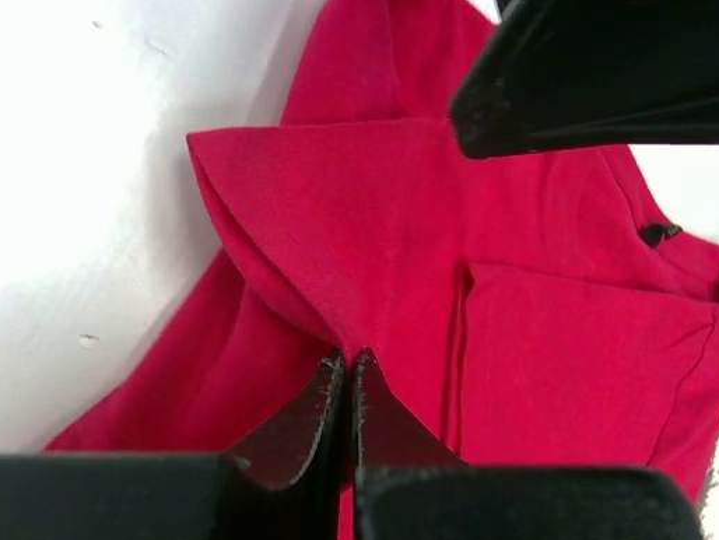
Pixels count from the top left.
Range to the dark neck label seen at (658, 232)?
28.3 cm
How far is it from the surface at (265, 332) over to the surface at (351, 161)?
6.0 cm
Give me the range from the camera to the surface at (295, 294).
15.7 cm
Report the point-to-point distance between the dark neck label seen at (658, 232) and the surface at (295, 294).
21.9 cm
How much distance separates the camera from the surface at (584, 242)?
25.8 cm
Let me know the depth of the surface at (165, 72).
16.6 cm
